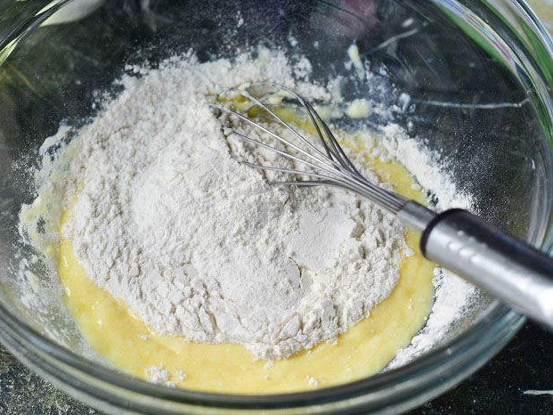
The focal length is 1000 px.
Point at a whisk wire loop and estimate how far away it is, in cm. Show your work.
Location: (314, 158)
Edge pixels: (229, 91), (398, 210)
Span in pixels = √((398 − 229)² + (210 − 91)²) = 207 px
True span ≈ 7.5 cm
Distance from the camera = focal length × true span / span in pixels = 1000 × 7.5 / 207 = 36.2 cm
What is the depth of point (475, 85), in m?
0.381
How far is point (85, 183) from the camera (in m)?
0.386
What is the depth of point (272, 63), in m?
0.418
